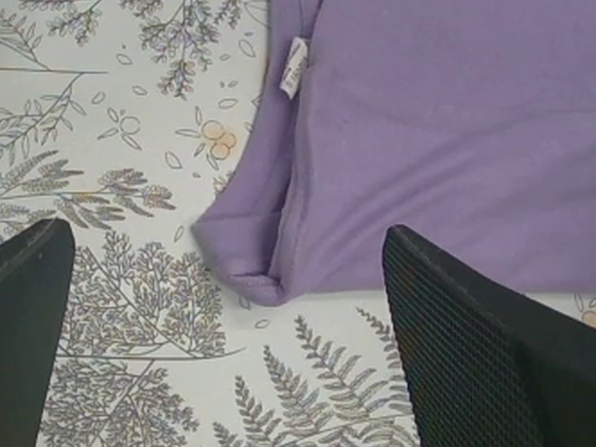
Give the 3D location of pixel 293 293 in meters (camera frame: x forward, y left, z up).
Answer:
(0.292, 0.002, -0.028)

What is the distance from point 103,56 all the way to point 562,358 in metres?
0.255

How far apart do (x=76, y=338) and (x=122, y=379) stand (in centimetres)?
2.6

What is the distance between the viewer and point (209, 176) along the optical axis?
309 millimetres

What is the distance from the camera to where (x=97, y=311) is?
291 millimetres

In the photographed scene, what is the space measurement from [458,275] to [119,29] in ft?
0.751

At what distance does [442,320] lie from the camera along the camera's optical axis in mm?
114

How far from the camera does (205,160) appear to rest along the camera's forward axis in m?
0.308

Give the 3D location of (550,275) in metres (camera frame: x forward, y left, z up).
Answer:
(0.363, -0.123, -0.025)

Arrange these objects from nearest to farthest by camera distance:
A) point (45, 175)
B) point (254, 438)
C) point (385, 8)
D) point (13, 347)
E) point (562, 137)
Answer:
1. point (13, 347)
2. point (45, 175)
3. point (254, 438)
4. point (385, 8)
5. point (562, 137)

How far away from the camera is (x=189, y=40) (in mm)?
308

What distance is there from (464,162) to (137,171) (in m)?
0.157

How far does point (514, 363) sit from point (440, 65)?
0.913 ft

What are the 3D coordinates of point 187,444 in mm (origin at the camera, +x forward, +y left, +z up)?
(301, 47, -92)

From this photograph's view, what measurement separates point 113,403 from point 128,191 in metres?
0.088

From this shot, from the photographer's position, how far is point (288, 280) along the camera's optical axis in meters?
0.289

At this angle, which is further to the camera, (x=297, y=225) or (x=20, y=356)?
(x=297, y=225)

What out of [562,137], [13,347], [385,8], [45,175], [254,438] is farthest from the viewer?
[562,137]

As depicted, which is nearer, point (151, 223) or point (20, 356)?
point (20, 356)

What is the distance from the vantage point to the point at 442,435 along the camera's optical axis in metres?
0.115

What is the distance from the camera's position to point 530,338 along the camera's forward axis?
91 millimetres

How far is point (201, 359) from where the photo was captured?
304mm

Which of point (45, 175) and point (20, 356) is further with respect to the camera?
point (45, 175)
